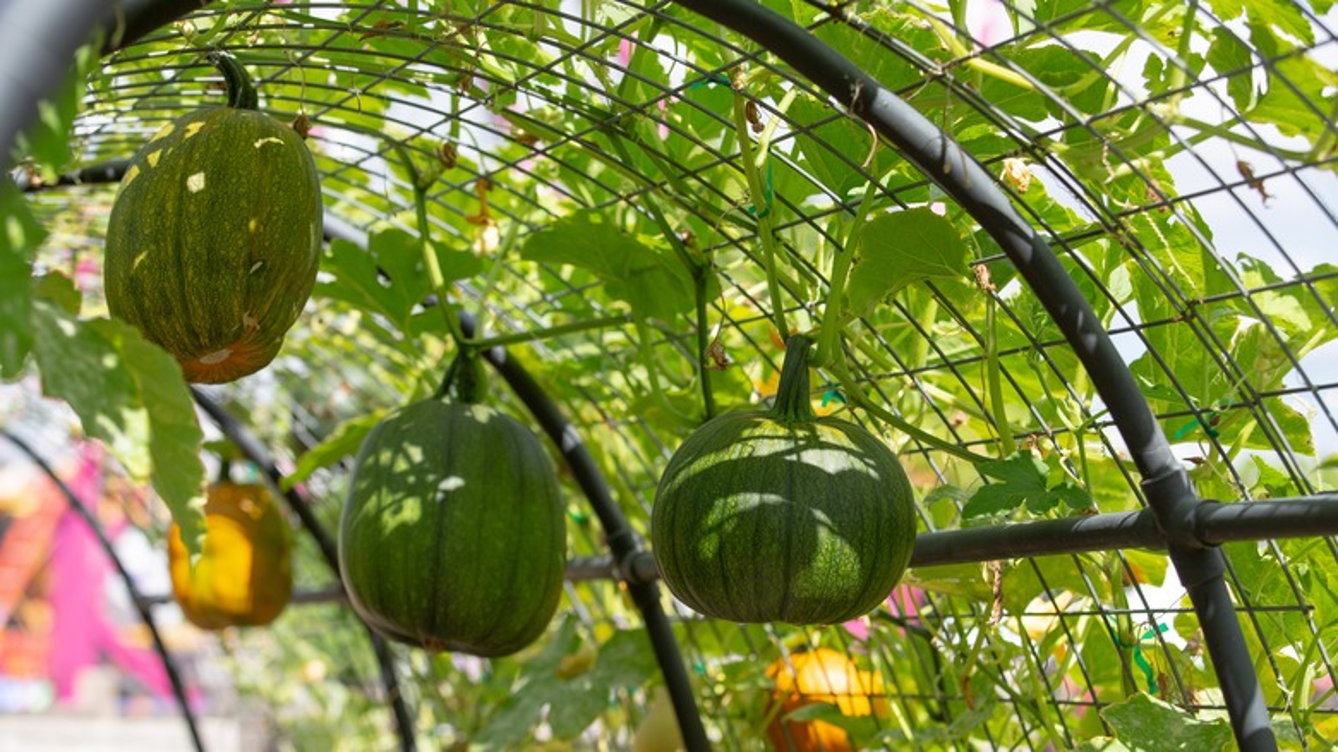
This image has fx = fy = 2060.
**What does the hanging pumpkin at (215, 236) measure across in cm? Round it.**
17 cm

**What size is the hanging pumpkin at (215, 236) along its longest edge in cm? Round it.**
26 cm

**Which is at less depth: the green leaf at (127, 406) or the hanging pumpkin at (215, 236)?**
the green leaf

